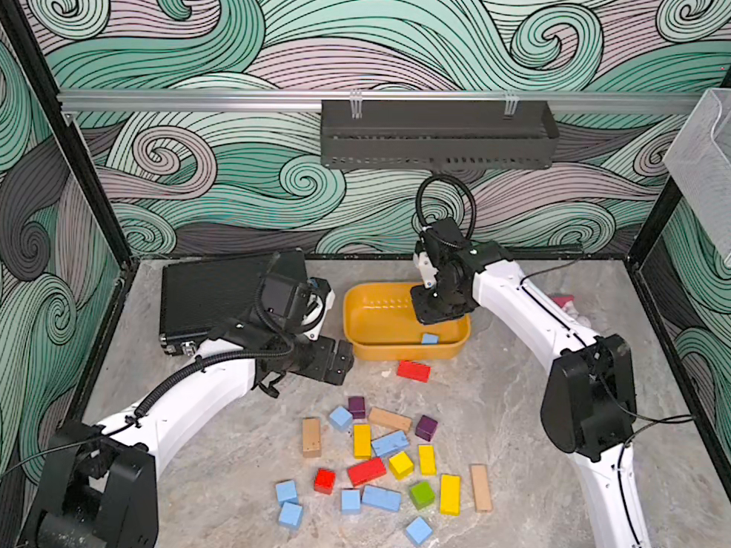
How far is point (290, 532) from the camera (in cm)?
84.8
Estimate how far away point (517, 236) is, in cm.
124.1
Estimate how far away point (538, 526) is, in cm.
85.2
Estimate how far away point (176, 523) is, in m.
0.858
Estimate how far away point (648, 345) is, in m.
1.087
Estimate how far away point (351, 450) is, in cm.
93.5
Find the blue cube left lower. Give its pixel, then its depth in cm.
(290, 515), 84.0 cm
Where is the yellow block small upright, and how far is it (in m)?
(427, 454), 0.924 m
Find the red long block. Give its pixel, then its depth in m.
(372, 469), 0.911 m
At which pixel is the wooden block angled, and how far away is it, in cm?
(376, 415), 97.6 cm
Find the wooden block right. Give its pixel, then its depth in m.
(482, 480), 0.891 m
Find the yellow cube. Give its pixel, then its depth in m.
(402, 466), 0.896 m
